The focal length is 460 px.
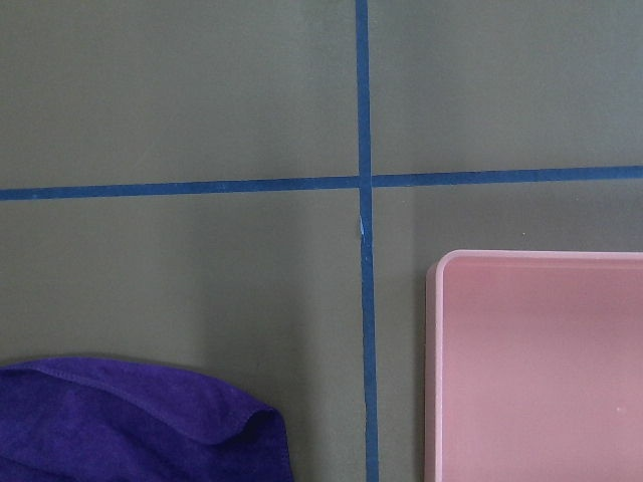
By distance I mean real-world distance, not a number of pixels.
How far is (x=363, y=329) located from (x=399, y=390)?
5.7 cm

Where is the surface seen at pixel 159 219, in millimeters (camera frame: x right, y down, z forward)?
(-140, -17, 399)

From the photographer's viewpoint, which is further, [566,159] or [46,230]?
[46,230]

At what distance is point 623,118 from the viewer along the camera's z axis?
375 millimetres

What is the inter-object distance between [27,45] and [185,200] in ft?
0.660

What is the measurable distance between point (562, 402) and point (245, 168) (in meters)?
0.320

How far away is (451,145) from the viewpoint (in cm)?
38.4

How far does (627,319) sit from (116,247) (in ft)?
1.394

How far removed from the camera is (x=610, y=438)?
36.5 centimetres

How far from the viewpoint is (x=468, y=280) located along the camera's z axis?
0.375m

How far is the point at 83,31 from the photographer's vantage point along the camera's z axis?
0.408 metres

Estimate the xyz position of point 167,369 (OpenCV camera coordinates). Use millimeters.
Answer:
(-131, 110, 392)

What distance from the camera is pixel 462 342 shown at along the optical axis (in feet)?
1.227

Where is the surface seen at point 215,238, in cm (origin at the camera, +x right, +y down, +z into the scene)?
(-9.1, -0.1, 39.6)

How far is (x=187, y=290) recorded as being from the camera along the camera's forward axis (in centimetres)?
39.7

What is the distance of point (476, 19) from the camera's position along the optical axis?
385 mm

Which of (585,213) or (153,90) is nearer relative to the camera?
(585,213)

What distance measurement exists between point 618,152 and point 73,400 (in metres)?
0.498

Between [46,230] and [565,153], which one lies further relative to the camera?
[46,230]

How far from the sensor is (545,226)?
1.235 feet

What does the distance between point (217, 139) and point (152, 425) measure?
0.822ft
